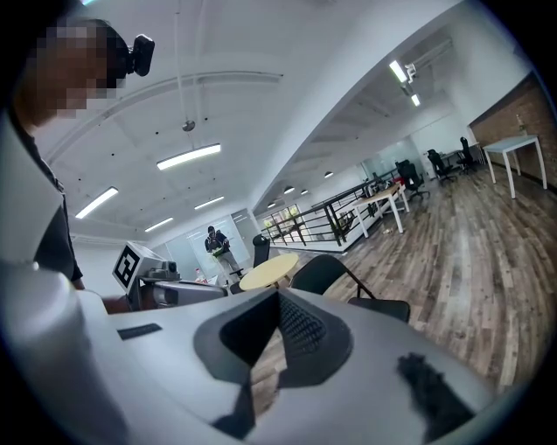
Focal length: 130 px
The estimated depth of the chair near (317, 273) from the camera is 0.712 meters.
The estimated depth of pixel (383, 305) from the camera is 0.565 meters.
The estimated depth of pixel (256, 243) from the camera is 2.160 meters.
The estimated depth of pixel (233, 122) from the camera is 2.564 meters.
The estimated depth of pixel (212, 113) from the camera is 2.075 meters.
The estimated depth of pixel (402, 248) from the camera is 1.423 meters.
